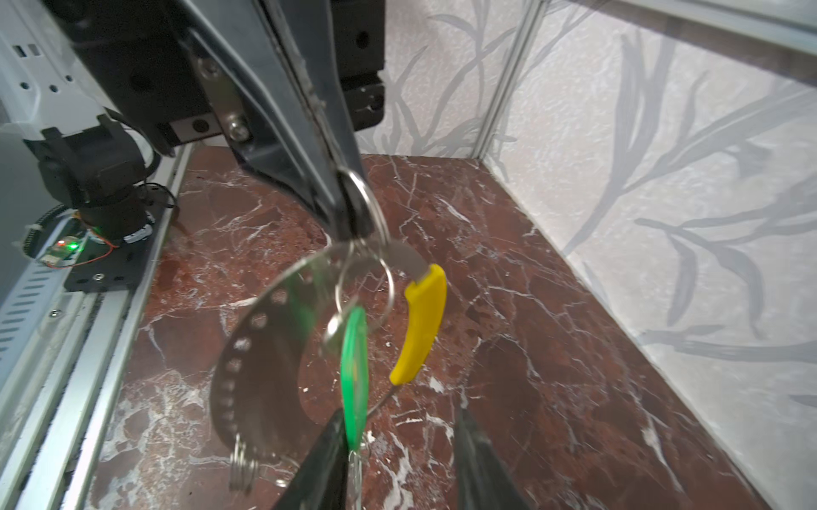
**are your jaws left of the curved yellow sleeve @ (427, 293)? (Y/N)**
Y

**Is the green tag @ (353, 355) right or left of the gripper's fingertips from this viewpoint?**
left

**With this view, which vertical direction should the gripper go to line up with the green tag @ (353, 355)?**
up

